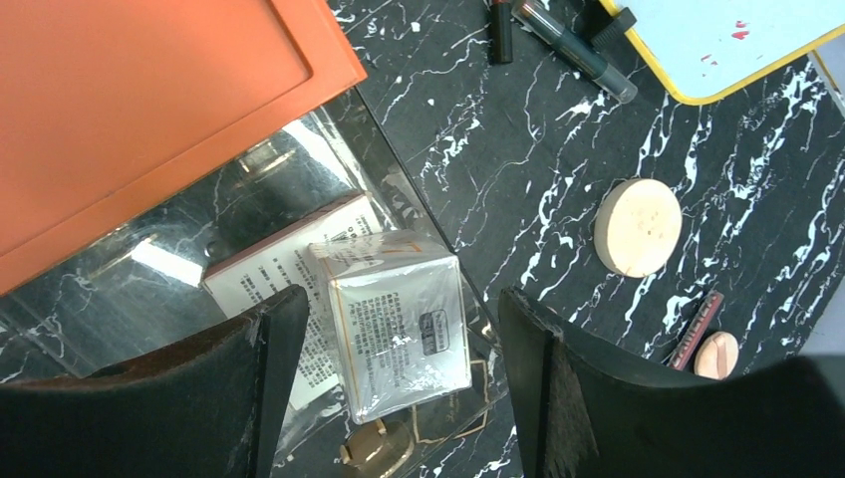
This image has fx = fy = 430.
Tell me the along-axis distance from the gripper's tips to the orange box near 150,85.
~0.027 metres

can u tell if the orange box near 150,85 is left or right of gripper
left

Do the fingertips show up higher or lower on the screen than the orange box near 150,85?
lower

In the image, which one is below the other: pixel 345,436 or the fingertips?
pixel 345,436

